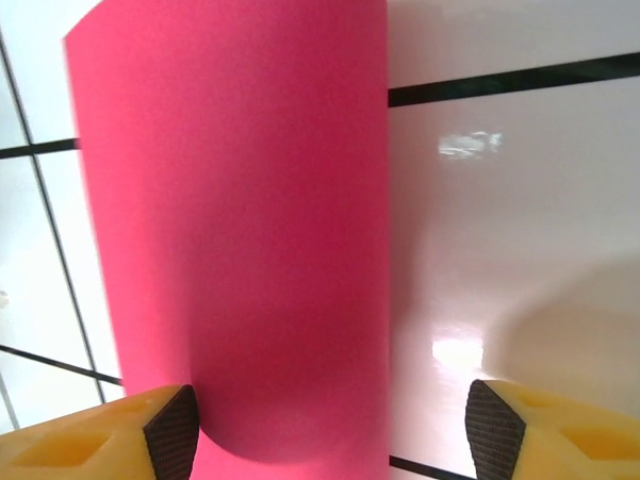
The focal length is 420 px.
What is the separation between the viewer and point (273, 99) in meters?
0.080

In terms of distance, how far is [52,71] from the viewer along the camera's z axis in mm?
146

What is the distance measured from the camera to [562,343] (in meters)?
0.091

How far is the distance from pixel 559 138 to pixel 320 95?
0.154 ft

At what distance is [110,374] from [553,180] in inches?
7.28

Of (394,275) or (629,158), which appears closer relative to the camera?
(629,158)

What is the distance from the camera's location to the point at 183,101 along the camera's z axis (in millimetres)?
87

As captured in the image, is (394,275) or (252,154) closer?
(252,154)

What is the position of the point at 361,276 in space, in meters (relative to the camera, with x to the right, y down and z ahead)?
(0.009, 0.008, 0.090)

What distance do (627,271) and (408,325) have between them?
48 mm

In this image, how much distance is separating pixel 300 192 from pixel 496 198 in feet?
0.137

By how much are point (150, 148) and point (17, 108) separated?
0.353ft

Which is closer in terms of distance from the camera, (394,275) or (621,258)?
(621,258)

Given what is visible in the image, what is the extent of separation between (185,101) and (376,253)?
0.051 meters

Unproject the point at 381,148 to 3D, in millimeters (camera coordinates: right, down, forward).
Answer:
(13, -19, 89)

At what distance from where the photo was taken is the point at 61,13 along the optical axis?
0.136 meters

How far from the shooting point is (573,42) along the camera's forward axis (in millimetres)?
76

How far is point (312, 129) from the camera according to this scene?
8.1 centimetres

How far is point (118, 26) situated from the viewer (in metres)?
0.091

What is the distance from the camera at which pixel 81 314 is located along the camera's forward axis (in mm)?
181

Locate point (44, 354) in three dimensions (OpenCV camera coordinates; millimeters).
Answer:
(-138, 57, 208)
